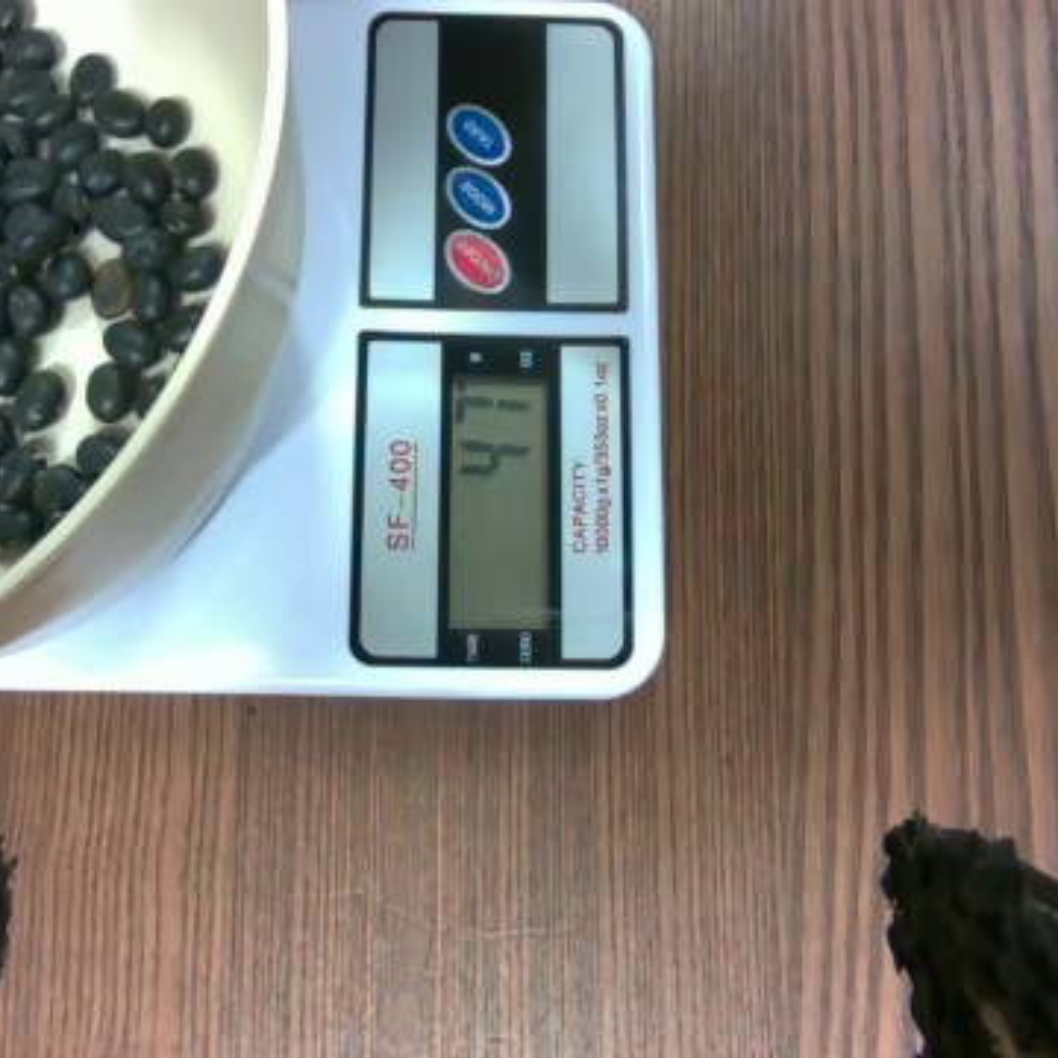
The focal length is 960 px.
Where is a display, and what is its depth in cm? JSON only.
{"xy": [501, 407], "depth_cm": 19.6}
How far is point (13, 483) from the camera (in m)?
0.17
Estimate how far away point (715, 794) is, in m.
0.20
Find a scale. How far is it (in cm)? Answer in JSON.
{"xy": [421, 559], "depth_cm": 19.1}
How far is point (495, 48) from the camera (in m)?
0.21
